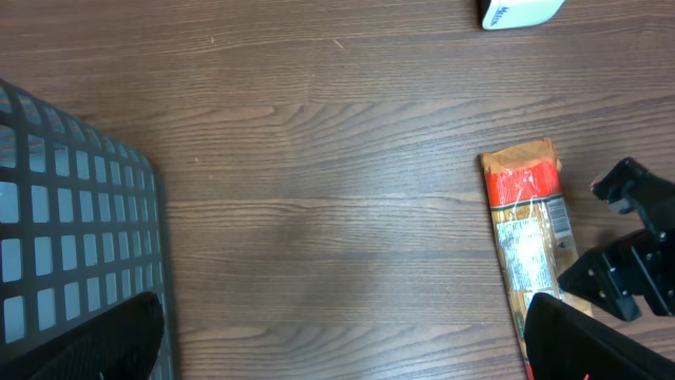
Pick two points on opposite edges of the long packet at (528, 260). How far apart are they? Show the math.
Real span ≈ 8.8 cm
Edge pixels: (500, 266), (576, 250)
Span in the image = √((576 − 500)² + (266 − 250)²) = 78 px
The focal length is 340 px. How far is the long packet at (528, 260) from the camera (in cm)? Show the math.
Depth = focal length × real span / span in the image = 340 × 8.8 / 78 = 38.4 cm
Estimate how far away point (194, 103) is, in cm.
46.2
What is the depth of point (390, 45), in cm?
45.3
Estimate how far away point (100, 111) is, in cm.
46.9
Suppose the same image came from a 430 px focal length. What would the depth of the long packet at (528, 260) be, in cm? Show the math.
Depth = focal length × real span / span in the image = 430 × 8.8 / 78 = 48.5 cm
